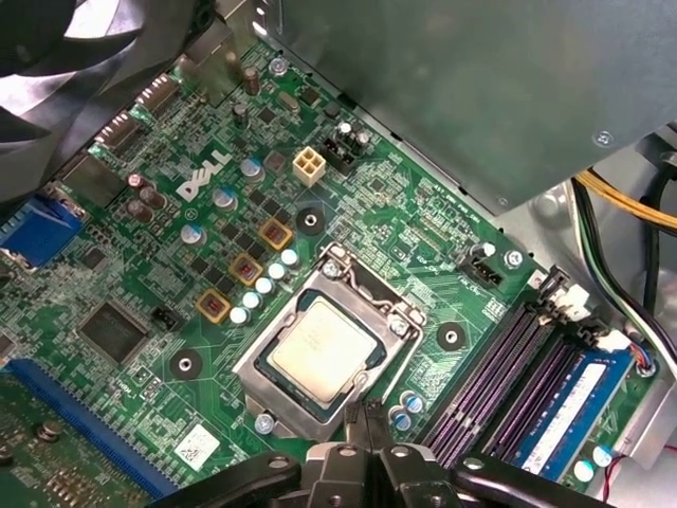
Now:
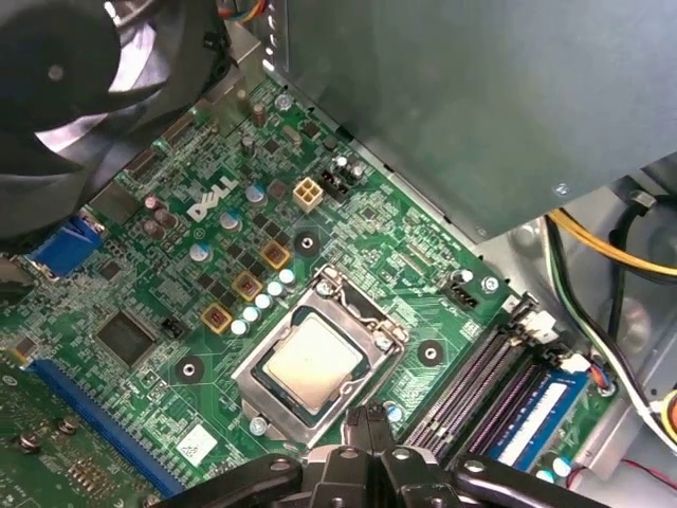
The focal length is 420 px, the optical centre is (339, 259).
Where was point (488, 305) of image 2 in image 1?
[512, 281]
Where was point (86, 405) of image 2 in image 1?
[71, 408]
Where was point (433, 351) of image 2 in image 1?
[453, 335]
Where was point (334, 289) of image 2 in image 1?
[343, 270]
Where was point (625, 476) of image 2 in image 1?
[668, 464]
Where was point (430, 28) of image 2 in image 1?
out of view
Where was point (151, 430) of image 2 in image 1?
[146, 432]
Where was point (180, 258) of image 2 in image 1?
[171, 242]
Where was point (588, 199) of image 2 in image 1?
[618, 160]
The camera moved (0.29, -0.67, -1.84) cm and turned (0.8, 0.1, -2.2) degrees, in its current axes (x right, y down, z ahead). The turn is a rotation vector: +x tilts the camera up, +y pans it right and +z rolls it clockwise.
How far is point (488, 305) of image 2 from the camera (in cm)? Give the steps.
In image 1: (512, 281)
Lens distortion: small
Without the rotation = (512, 281) rotated by (-0.8, -0.1, 2.2) degrees = (510, 293)
Parallax in x = 510 - 488 = 22 px
Pixels from centre = 510 - 339 = 171 px
Depth = (focal length × move right - pixels from centre × move ahead) / parallax = (420 × 0.29 - 171 × (-1.84)) / 22 = (121.8 - (-314.64)) / 22 = 436.44 / 22 = 19.8 cm
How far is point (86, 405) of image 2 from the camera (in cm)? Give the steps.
In image 1: (71, 408)
Lens distortion: small
Without the rotation = (71, 408) rotated by (-0.8, -0.1, 2.2) degrees = (63, 404)
Parallax in x = 63 - 86 = -23 px
Pixels from centre = 63 - 339 = -276 px
Depth = (focal length × move right - pixels from centre × move ahead) / parallax = (420 × 0.29 - (-276) × (-1.84)) / (-23) = (121.8 - 507.84) / (-23) = -386.04 / (-23) = 16.8 cm
